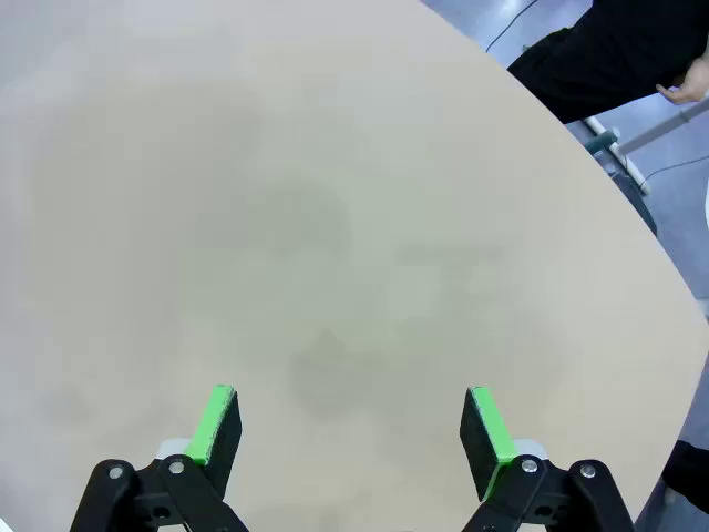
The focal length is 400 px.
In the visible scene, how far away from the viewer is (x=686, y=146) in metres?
1.66

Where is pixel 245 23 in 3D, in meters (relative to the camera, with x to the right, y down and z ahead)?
(-0.092, -0.208, 0.281)

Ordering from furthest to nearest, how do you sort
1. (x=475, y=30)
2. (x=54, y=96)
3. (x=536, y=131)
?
(x=475, y=30), (x=536, y=131), (x=54, y=96)

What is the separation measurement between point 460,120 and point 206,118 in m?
0.20

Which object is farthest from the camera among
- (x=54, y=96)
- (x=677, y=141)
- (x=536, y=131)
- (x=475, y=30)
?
(x=677, y=141)

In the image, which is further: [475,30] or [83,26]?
[475,30]

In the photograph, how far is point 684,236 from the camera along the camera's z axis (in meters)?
1.53

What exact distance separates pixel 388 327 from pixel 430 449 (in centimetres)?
9.3

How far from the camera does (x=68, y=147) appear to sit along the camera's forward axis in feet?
0.78

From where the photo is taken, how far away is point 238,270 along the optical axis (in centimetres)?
25.3

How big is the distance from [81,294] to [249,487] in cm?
17.2

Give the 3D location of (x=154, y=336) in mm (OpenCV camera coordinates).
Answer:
(-130, 41, 235)

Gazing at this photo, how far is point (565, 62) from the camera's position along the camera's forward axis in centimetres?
69.9

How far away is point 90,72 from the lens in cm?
24.8

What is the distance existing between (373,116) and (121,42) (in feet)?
0.74

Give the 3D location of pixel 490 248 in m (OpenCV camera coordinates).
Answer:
(0.102, -0.019, 0.293)

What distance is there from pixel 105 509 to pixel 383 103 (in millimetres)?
303

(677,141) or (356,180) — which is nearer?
(356,180)

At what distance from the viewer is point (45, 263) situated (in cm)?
22.4

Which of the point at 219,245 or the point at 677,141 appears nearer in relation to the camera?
the point at 219,245

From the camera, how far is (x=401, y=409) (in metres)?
0.26

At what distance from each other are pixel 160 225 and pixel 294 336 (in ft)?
0.38

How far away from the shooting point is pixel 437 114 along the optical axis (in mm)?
302
